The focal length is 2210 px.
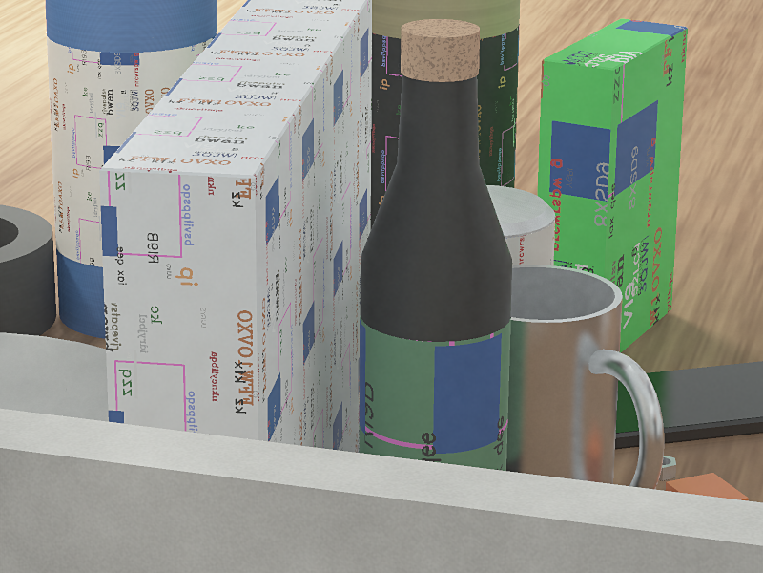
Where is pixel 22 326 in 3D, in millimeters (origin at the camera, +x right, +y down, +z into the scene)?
(-188, 21, 1157)

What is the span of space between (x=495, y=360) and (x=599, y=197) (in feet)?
0.82

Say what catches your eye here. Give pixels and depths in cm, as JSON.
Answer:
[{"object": "bottle", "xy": [436, 272], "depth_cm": 84.4}]

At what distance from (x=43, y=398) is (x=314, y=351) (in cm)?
23.7

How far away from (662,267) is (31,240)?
0.34 meters

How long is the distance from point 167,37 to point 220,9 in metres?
0.78

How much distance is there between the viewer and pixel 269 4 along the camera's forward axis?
0.96m

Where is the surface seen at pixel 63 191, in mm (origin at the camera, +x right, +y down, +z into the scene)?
(-166, -49, 1152)

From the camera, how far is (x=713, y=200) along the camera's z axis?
4.593 ft

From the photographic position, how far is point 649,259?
3.818 feet

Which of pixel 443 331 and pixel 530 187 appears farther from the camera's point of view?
pixel 530 187

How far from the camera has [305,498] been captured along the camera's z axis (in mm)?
469

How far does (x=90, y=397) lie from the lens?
1060 mm

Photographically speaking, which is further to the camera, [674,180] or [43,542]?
[674,180]

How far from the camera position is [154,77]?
1116 millimetres

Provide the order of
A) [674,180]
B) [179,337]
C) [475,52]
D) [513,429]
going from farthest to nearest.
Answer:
[674,180]
[513,429]
[475,52]
[179,337]

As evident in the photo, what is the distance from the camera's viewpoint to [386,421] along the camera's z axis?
2.858 feet

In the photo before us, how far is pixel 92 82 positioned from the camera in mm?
1117
